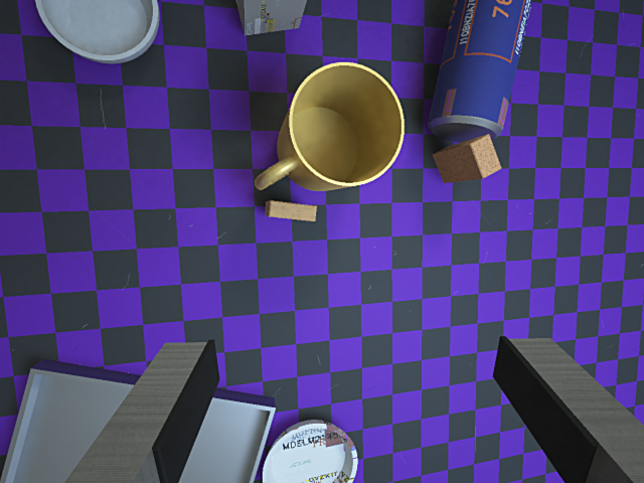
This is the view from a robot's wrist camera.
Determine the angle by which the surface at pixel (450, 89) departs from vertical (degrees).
24
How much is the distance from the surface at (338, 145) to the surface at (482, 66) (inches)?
5.4
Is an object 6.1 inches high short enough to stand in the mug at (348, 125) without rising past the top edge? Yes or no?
No.
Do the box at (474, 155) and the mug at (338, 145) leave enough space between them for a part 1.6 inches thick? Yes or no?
Yes.
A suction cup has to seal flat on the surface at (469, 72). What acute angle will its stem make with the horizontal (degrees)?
49
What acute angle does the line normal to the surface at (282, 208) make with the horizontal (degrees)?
89
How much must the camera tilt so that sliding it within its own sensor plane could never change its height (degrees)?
14
